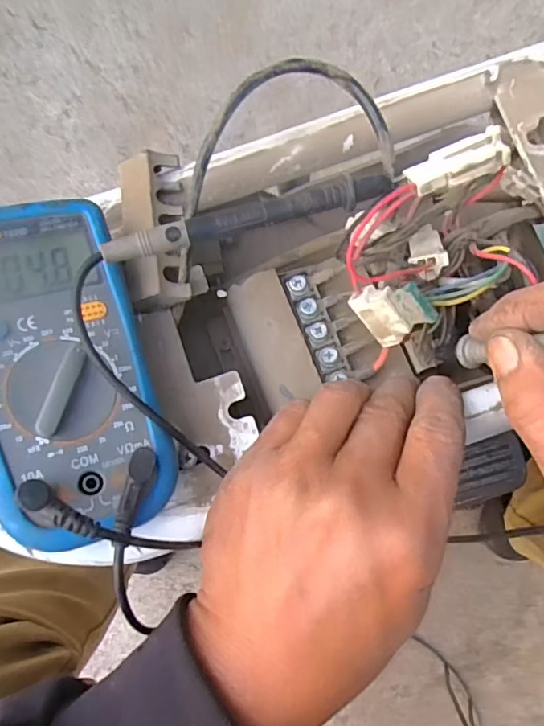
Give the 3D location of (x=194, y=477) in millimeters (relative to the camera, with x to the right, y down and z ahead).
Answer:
(-34, 50, 231)

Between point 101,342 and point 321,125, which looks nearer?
point 101,342

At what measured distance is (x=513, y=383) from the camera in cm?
19.3

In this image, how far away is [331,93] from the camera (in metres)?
0.758

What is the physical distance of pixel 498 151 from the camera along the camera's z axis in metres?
0.206

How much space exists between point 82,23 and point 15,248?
29.48 inches

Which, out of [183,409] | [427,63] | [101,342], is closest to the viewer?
[101,342]

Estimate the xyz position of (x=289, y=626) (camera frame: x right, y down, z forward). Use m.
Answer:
(0.006, 0.090, 0.178)

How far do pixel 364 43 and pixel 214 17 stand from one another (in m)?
0.213

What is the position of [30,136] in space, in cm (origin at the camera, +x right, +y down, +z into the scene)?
(-35.1, -32.8, 78.6)

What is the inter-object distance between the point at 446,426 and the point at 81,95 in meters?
0.789

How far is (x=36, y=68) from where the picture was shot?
0.792 metres

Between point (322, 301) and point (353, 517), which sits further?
point (322, 301)

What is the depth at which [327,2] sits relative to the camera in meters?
0.770

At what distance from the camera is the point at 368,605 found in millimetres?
173

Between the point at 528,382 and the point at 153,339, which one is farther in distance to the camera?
the point at 153,339

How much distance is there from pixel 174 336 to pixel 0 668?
211 millimetres

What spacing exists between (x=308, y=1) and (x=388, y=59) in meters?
0.140

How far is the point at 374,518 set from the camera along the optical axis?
0.173 m

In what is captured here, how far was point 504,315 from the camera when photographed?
201 millimetres

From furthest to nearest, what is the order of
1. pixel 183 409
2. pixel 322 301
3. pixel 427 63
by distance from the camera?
1. pixel 427 63
2. pixel 322 301
3. pixel 183 409

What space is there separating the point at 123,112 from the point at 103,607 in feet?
2.178

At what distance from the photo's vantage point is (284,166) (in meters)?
0.261
